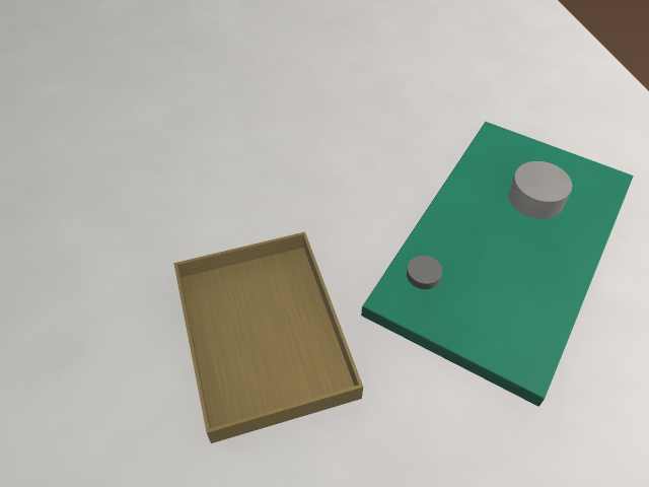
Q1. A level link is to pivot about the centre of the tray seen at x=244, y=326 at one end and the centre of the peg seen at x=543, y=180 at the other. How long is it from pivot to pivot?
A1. 211 mm

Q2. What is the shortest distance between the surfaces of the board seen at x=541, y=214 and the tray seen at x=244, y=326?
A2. 18 mm

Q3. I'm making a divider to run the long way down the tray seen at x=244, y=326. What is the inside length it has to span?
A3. 111 mm

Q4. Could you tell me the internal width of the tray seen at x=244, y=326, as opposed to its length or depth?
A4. 83 mm

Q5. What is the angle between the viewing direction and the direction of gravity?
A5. 38°

